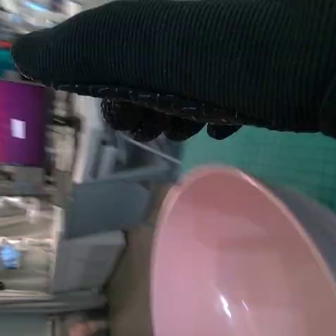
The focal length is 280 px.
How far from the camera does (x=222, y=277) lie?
23.0cm

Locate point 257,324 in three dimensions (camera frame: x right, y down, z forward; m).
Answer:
(0.065, 0.114, 0.210)

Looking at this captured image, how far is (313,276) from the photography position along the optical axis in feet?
0.58

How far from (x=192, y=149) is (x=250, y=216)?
30.4 centimetres

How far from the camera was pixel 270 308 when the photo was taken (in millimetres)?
203

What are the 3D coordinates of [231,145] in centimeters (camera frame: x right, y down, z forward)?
(8.6, -3.1, 39.2)

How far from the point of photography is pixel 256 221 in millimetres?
196

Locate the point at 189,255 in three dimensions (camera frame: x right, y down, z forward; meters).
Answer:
(0.017, 0.073, 0.236)

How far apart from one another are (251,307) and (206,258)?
1.85 inches

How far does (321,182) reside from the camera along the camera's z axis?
0.27m

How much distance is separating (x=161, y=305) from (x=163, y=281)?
0.02 meters

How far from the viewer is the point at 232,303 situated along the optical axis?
226mm

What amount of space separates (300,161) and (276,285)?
0.447ft

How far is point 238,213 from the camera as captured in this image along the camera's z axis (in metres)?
0.20

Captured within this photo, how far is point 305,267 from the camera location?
0.596ft

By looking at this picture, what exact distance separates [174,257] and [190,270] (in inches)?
0.66

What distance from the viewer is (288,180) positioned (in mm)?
302

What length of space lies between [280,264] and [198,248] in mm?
63
